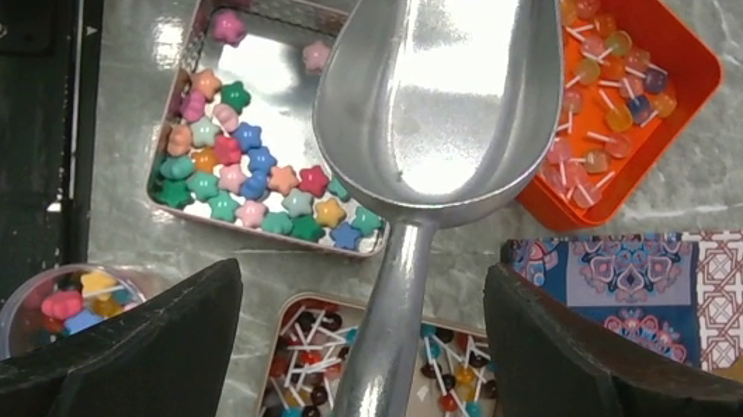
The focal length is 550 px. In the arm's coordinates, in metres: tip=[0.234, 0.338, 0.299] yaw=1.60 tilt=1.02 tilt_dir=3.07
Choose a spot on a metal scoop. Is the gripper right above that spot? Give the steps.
Metal scoop: pixel (438, 106)
Spot straight below the gripper: (318, 279)
Error right in the image ≈ 0.038 m
Error up in the image ≈ 0.067 m
Image right, in the arm's axes = (cos(yaw), sin(yaw)) = (cos(1.60), sin(1.60)) = (-0.029, 1.000)
Image up, in the arm's axes = (-sin(yaw), cos(yaw)) = (-1.000, -0.029)
Move = error right × image right + error up × image up = 0.038 × (-0.029, 1.000) + 0.067 × (-1.000, -0.029) = (-0.068, 0.036) m
New position = tip + move = (0.234, 0.338) + (-0.068, 0.036) = (0.166, 0.374) m
Length of the move = √((-0.068)² + 0.036²) = 0.077 m
Lined up (within 0.02 m)? 0.077 ≥ 0.02, so no
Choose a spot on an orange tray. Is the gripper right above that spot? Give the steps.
Orange tray: pixel (691, 63)
Spot straight below the gripper: (318, 279)
Error right in the image ≈ 0.306 m
Error up in the image ≈ 0.179 m
Image right, in the arm's axes = (cos(yaw), sin(yaw)) = (cos(1.60), sin(1.60)) = (-0.029, 1.000)
Image up, in the arm's axes = (-sin(yaw), cos(yaw)) = (-1.000, -0.029)
Move = error right × image right + error up × image up = 0.306 × (-0.029, 1.000) + 0.179 × (-1.000, -0.029) = (-0.188, 0.301) m
New position = tip + move = (0.234, 0.338) + (-0.188, 0.301) = (0.046, 0.639) m
Length of the move = √((-0.188)² + 0.301²) = 0.355 m
Lined up (within 0.02 m)? 0.355 ≥ 0.02, so no
